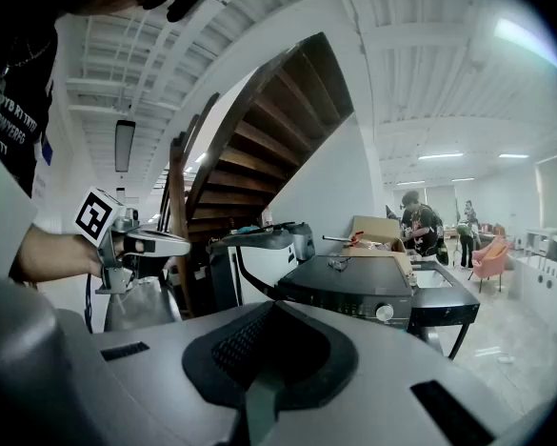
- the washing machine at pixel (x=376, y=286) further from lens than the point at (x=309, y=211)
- no
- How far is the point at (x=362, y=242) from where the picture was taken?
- 1.22 metres, roughly.
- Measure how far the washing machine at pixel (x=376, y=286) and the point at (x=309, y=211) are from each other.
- About 1.67 metres, straight-line.
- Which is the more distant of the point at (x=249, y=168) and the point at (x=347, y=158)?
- The point at (x=347, y=158) is the more distant one.
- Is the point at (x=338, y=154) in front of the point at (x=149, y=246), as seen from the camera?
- no
